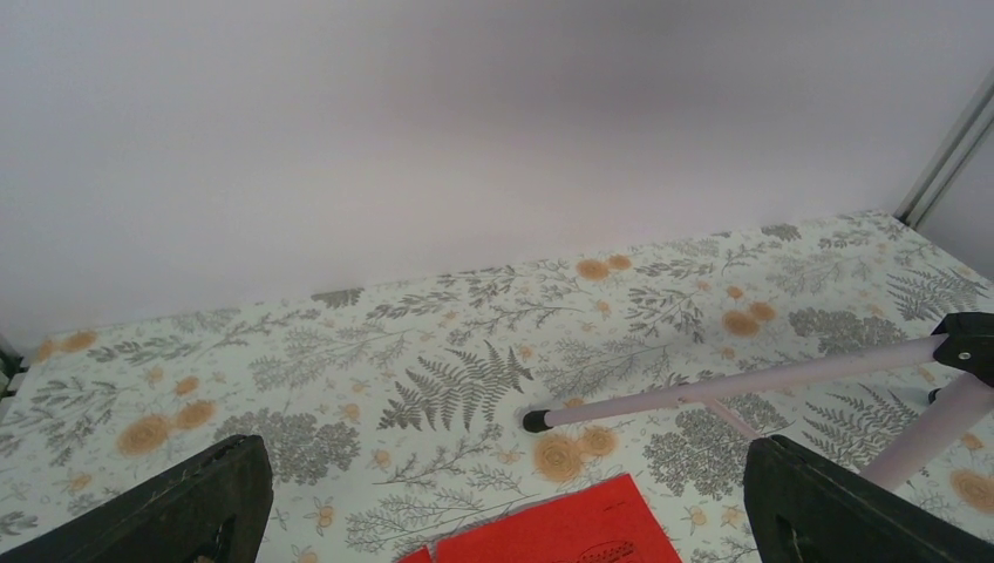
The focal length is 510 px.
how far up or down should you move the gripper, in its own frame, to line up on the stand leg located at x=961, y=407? Down: 0.099 meters
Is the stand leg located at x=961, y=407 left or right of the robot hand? Right
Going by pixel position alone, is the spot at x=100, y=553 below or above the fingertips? Below
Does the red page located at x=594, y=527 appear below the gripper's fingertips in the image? Yes
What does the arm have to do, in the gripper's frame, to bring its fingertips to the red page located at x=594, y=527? Right: 0.071 meters, down: 0.272 meters, forward: 0.207 meters
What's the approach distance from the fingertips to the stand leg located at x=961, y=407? About 0.141 meters
